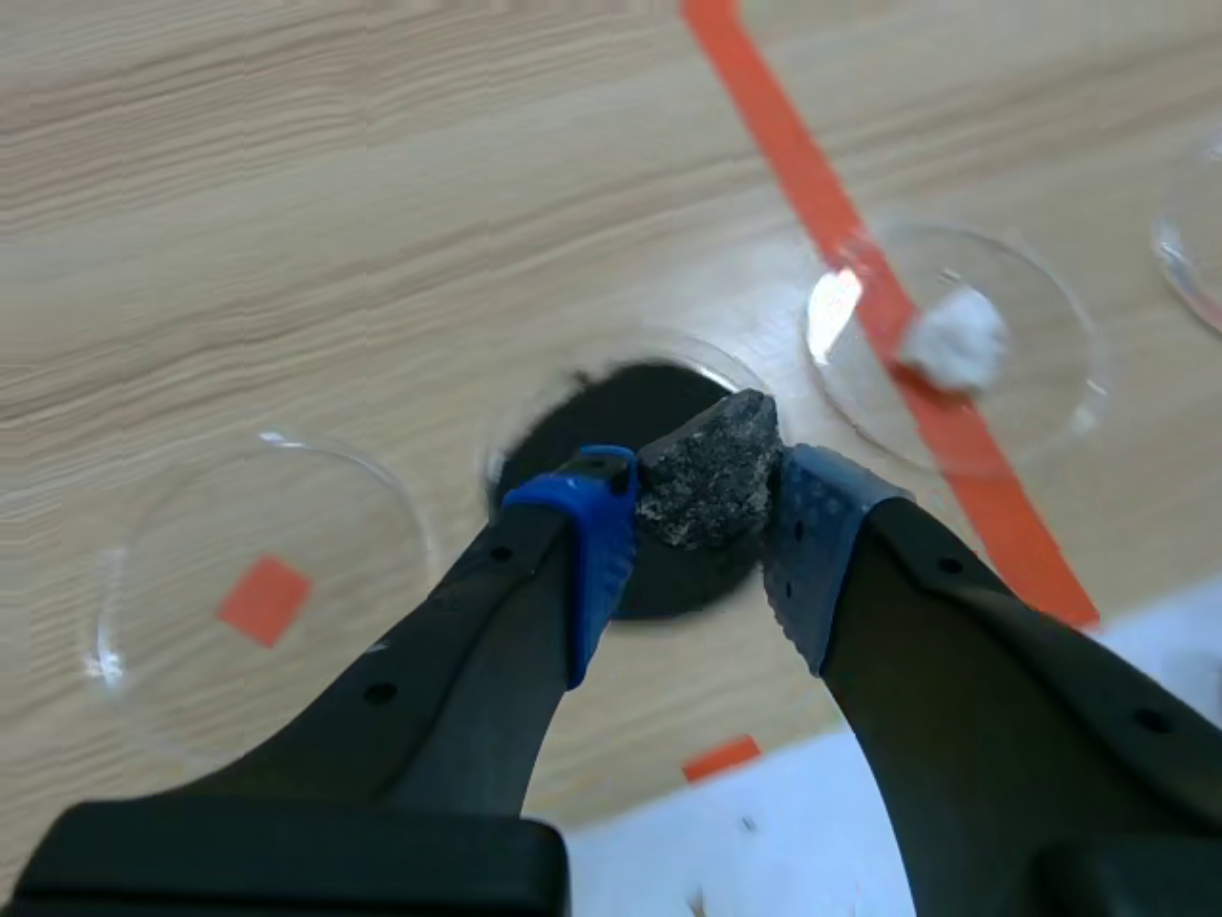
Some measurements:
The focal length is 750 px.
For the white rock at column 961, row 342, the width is three centimetres.
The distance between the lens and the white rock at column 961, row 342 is twenty-two centimetres.
